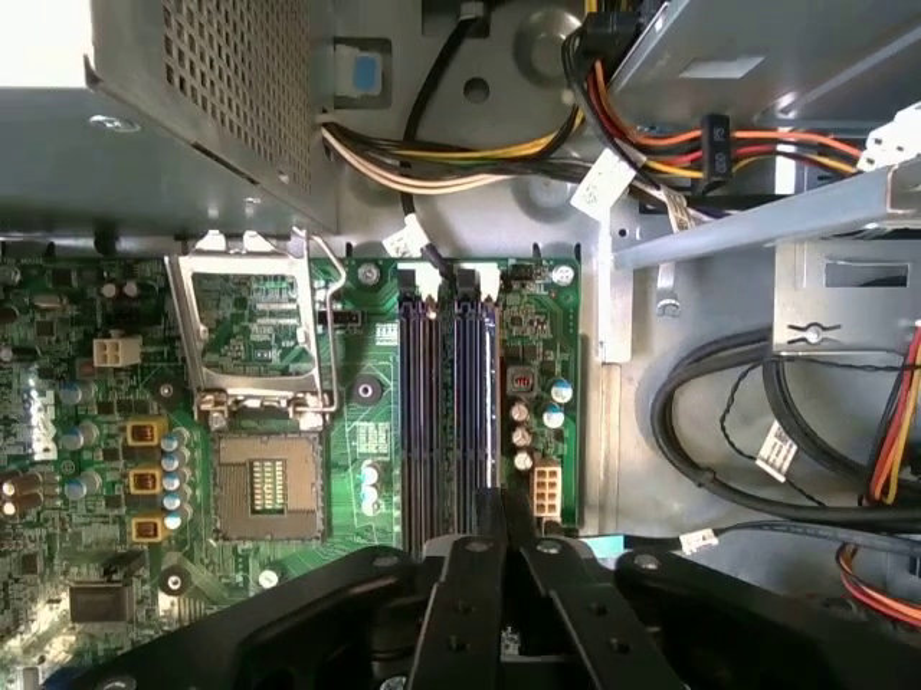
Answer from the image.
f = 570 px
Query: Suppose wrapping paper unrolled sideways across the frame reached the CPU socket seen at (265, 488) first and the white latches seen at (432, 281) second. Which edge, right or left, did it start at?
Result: left
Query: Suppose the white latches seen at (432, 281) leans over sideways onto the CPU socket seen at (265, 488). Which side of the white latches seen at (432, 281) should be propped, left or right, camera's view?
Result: left
